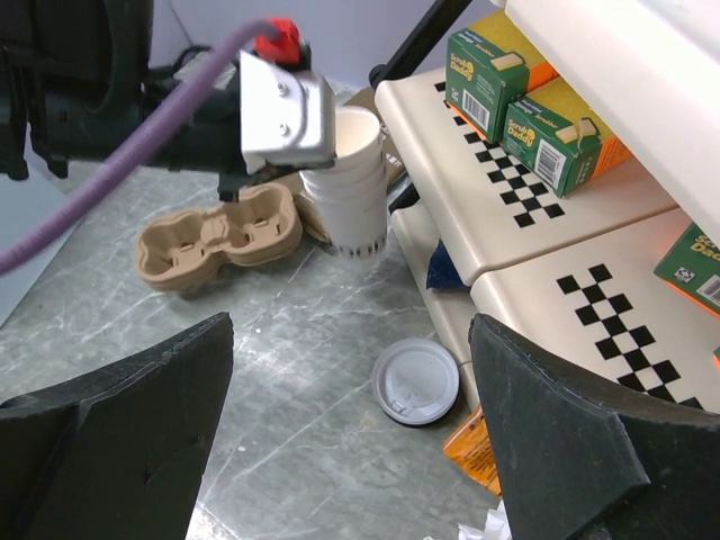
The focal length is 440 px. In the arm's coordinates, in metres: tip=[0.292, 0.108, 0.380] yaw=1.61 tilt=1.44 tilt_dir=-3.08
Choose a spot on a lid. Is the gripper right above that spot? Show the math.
Lid: pixel (416, 377)
Going straight down, the gripper lands at: (412, 472)
Gap right in the picture: about 0.011 m
Gap up in the picture: about 0.092 m
Picture right, in the arm's axes = (cos(yaw), sin(yaw)) = (cos(1.61), sin(1.61)) = (-0.039, 0.999)
Picture up, in the arm's axes = (-sin(yaw), cos(yaw)) = (-0.999, -0.039)
Move = gap right * picture right + gap up * picture up = 0.011 * (-0.039, 0.999) + 0.092 * (-0.999, -0.039) = (-0.092, 0.007) m
Goal = tip + move = (0.292, 0.108) + (-0.092, 0.007) = (0.200, 0.115) m
Distance to move = sqrt((-0.092)^2 + 0.007^2) = 0.092 m
Lined up (within 0.02 m)? 0.092 >= 0.02, so no
